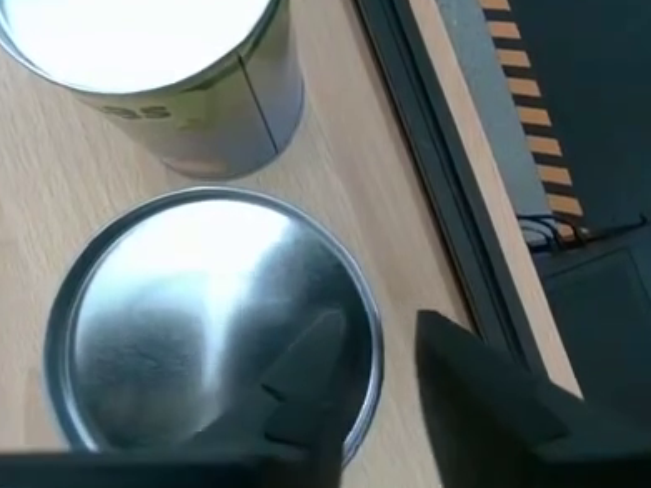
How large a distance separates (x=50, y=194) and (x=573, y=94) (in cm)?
100.5

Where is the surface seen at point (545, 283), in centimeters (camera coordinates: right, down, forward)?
(23.9, 4.4, 57.9)

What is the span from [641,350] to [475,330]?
46.4 centimetres

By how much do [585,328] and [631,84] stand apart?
0.64 meters

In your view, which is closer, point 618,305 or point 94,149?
point 94,149

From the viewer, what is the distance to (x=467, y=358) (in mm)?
81

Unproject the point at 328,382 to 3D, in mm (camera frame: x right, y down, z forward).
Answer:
(0, 19, 73)

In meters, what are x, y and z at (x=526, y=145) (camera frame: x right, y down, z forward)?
(0.376, -0.183, 0.998)

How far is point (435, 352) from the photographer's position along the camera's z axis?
9.0 cm

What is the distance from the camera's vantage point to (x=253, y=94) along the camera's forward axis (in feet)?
0.46

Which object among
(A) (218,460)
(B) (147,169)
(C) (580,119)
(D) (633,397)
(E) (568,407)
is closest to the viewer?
(A) (218,460)

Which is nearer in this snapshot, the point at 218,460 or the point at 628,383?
the point at 218,460

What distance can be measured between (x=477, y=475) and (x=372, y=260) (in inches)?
5.32

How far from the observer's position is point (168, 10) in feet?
0.36

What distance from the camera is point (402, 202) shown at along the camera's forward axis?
21.7 cm

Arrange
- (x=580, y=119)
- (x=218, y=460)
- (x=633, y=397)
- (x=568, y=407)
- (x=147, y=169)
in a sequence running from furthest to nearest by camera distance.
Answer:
(x=580, y=119), (x=633, y=397), (x=147, y=169), (x=568, y=407), (x=218, y=460)

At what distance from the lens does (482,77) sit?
1.00 m

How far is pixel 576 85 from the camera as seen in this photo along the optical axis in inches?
39.15

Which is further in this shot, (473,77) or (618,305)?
(473,77)

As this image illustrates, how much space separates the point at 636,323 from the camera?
581 millimetres

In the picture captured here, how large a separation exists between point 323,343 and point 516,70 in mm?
1036

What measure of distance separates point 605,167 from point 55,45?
1.05 metres

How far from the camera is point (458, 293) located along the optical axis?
220 mm
